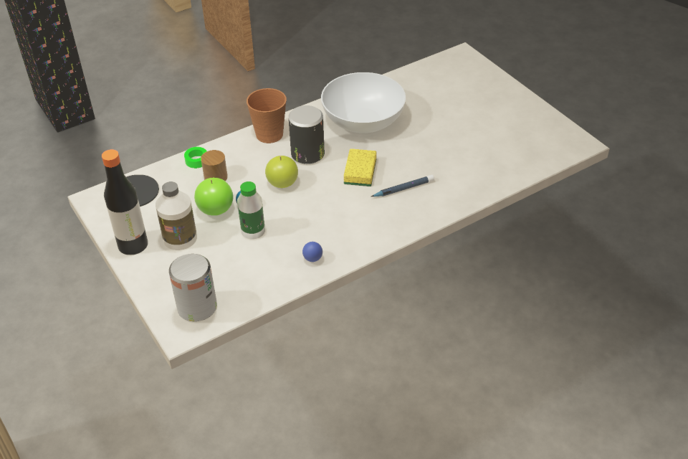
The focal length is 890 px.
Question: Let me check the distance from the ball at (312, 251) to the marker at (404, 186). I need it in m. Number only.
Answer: 0.28

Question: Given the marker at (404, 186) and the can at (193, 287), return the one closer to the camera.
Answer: can

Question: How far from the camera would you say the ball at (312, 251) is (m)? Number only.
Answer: 1.70

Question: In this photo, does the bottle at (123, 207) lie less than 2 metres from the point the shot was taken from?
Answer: yep

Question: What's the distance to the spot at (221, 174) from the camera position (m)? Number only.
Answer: 1.88

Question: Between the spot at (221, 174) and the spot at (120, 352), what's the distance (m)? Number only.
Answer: 0.81

